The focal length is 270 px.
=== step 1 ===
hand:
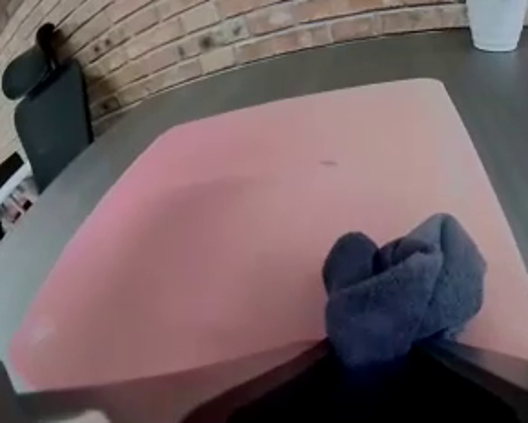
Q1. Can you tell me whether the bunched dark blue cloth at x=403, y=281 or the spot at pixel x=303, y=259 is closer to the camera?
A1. The bunched dark blue cloth at x=403, y=281.

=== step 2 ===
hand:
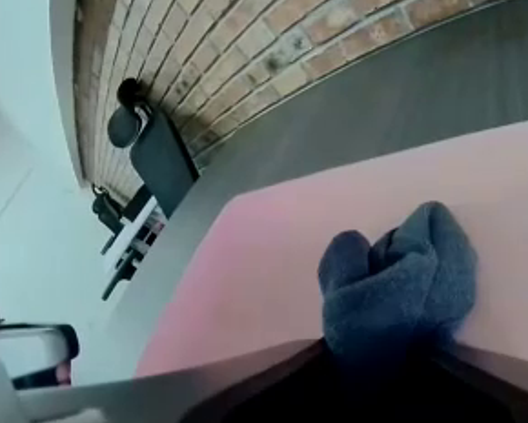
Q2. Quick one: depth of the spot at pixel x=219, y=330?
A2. Around 252 mm.

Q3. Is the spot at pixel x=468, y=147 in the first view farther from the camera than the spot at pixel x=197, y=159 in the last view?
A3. No.

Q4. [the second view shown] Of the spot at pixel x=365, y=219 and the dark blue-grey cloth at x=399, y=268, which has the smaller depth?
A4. The dark blue-grey cloth at x=399, y=268.

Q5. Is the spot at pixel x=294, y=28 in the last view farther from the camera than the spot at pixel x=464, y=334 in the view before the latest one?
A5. Yes.

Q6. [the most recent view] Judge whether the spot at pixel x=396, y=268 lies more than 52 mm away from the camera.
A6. Yes.

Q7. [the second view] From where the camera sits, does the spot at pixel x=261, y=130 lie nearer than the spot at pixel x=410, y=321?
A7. No.

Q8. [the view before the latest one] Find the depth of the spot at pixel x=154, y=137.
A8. Around 504 mm.

